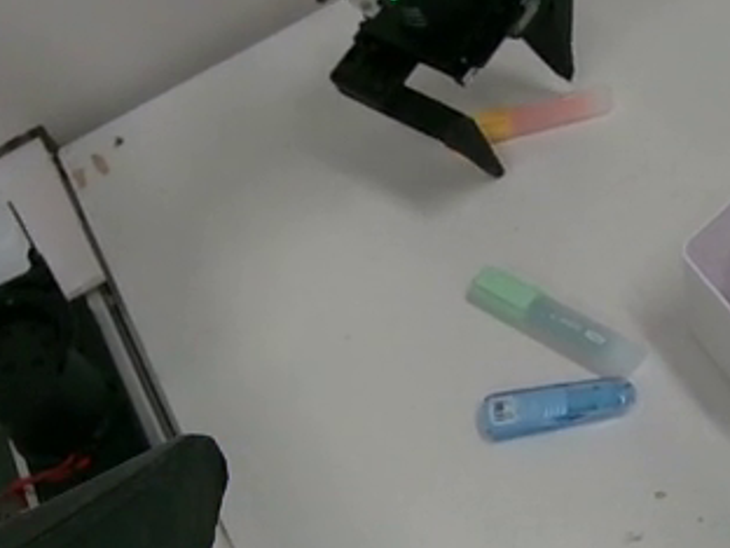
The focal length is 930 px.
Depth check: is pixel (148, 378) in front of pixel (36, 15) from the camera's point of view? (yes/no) Yes
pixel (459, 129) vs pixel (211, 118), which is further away I think pixel (211, 118).
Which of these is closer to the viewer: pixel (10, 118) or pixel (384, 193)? Pixel (384, 193), I think.
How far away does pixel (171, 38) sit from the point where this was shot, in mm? 810 mm from the camera.
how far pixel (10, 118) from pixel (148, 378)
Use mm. Somewhere around 294 mm.
